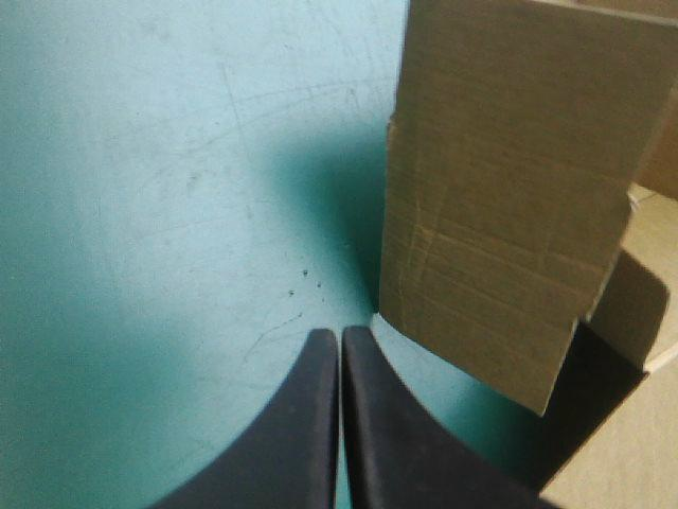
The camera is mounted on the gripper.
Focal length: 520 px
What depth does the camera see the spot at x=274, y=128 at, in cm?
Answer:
30.2 cm.
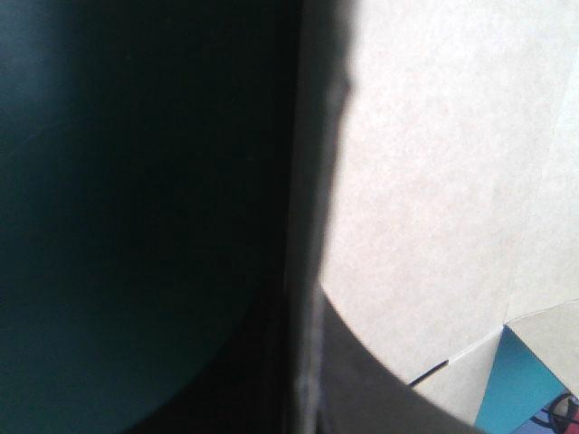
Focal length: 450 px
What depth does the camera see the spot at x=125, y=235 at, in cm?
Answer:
13.4 cm.
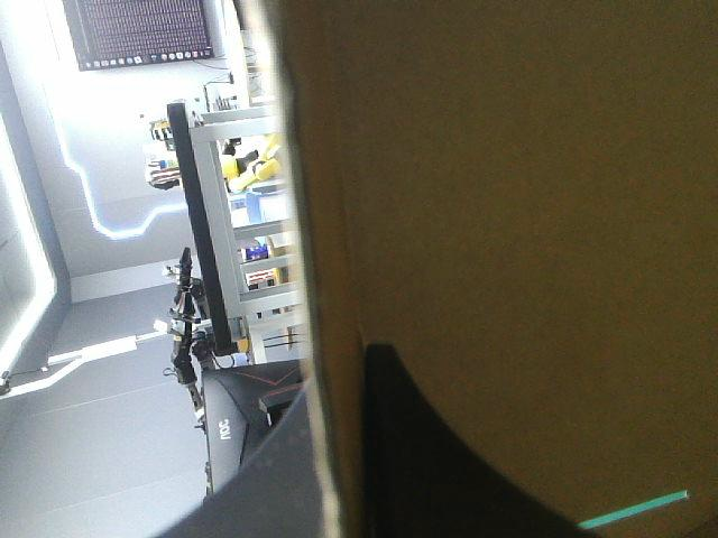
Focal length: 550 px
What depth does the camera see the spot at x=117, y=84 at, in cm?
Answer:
376.6 cm.
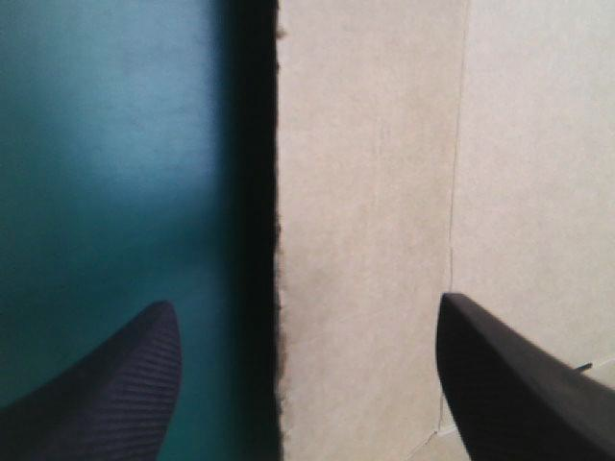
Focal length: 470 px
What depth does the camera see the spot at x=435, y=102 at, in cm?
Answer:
19.5 cm.
